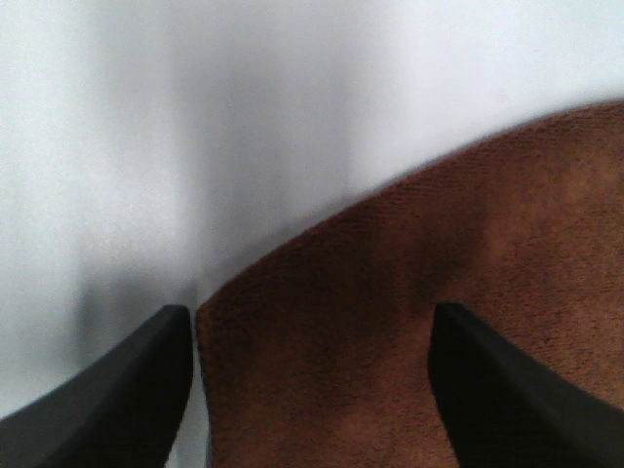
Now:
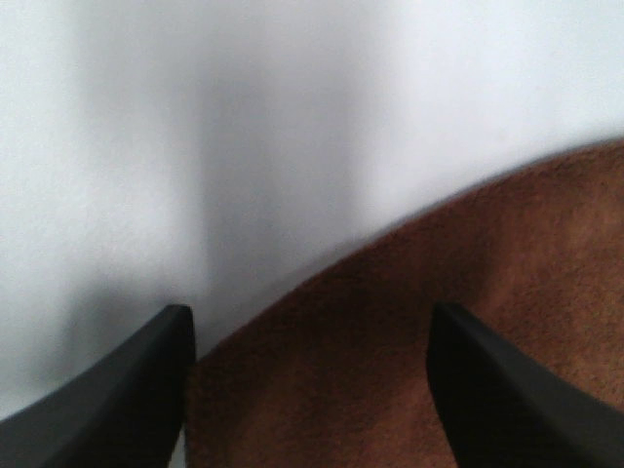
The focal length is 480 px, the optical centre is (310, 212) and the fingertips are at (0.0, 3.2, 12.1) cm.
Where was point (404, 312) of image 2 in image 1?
[408, 258]
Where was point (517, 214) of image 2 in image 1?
[516, 167]
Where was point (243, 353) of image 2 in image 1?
[250, 286]
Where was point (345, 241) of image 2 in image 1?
[351, 189]
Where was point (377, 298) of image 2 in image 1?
[382, 243]
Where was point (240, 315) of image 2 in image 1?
[248, 253]
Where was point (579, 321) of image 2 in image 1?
[578, 272]
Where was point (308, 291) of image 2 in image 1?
[315, 234]
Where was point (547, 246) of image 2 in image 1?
[546, 198]
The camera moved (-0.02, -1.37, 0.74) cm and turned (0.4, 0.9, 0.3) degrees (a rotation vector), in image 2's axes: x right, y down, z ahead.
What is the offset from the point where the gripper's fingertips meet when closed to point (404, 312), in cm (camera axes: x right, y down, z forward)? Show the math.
In image 1: (408, 258)
Lens distortion: small
Without the rotation = (408, 258) rotated by (-0.4, -0.9, -0.3) degrees = (400, 261)
Shift in y = 261 - 312 = -51 px
Pixels from centre = 261 - 212 = 49 px
Depth = (focal length × move down - pixels from centre × move ahead) / shift = (480 × (-1.37) - 49 × 0.74) / (-51) = (-657.6 - 36.26) / (-51) = -693.86 / (-51) = 13.6 cm
Right of the camera = (x - centre x) × depth / focal length = (404 - 310) × 13.6 / 480 = 2.7 cm
Down from the camera = (y - centre y) × depth / focal length = (312 - 212) × 13.6 / 480 = 2.8 cm
From the fingertips = (right, down, depth) - fingertips = (2.7, 2.8, 13.6) - (0.0, 3.2, 12.1) = (2.7, -0.4, 1.5) cm
Is that point where the fingertips would close? no
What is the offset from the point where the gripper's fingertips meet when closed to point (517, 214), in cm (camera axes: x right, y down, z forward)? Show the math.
In image 1: (516, 167)
Lens distortion: small
Without the rotation = (516, 167) rotated by (-0.4, -0.9, -0.3) degrees = (507, 170)
Shift in y = 170 - 214 = -44 px
Pixels from centre = 170 - 212 = -42 px
Depth = (focal length × move down - pixels from centre × move ahead) / shift = (480 × (-1.37) - (-42) × 0.74) / (-44) = (-657.6 - (-31.08)) / (-44) = -626.52 / (-44) = 14.2 cm
Right of the camera = (x - centre x) × depth / focal length = (517 - 310) × 14.2 / 480 = 6.1 cm
Down from the camera = (y - centre y) × depth / focal length = (214 - 212) × 14.2 / 480 = 0.1 cm
From the fingertips = (right, down, depth) - fingertips = (6.1, 0.1, 14.2) - (0.0, 3.2, 12.1) = (6.1, -3.1, 2.1) cm
Is that point where the fingertips would close? no
